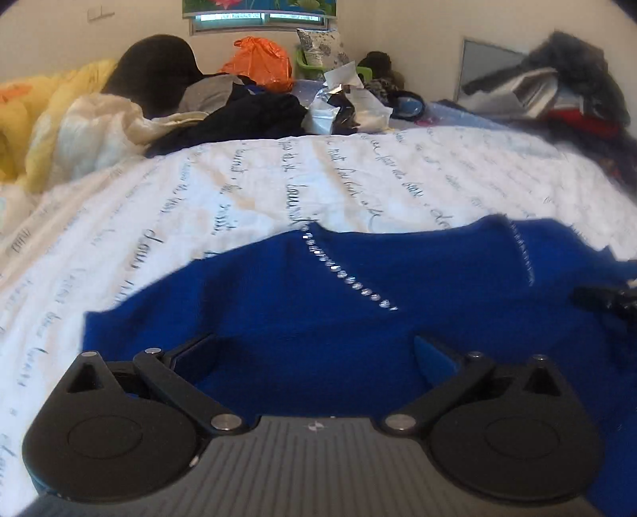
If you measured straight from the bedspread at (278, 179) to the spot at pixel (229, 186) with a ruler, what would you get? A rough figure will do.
around 55 mm

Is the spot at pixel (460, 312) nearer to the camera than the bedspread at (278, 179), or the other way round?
the spot at pixel (460, 312)

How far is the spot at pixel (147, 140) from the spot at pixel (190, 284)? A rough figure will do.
around 406 mm

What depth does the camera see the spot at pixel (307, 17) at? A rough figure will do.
around 1683 mm

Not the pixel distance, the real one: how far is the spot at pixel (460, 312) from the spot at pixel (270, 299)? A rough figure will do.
around 113 mm

